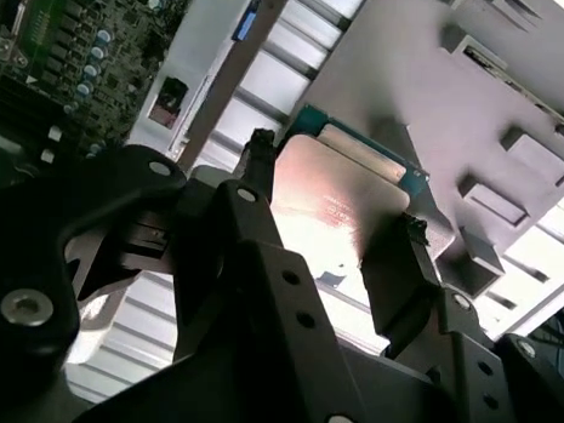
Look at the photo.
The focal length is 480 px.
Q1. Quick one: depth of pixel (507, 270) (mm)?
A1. 428 mm.

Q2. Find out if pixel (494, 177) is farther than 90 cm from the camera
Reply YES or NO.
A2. NO.

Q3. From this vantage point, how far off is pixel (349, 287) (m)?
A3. The depth is 0.448 m.

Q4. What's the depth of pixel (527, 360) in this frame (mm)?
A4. I'd estimate 101 mm.

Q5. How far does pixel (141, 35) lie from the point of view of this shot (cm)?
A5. I'd estimate 32.1 cm.

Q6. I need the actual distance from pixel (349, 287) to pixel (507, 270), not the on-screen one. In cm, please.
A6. Best guess: 14.3 cm.

